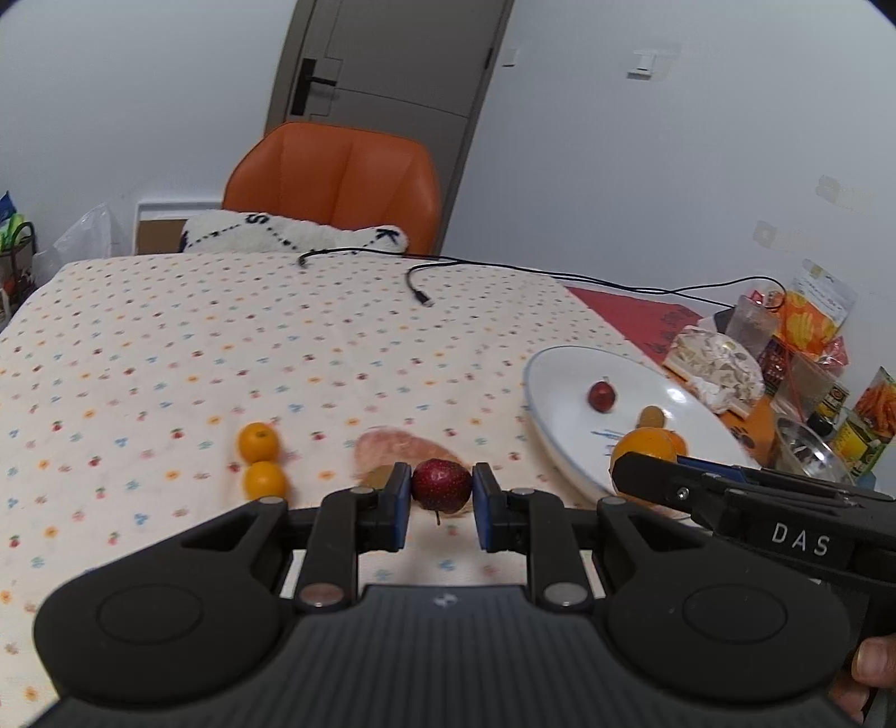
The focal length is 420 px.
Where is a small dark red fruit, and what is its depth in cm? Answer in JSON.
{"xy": [440, 484], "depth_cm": 14.3}
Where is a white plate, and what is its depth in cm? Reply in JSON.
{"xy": [580, 438], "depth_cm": 30.5}
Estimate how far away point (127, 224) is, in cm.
120.4
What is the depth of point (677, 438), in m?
0.270
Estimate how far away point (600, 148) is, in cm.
108.2
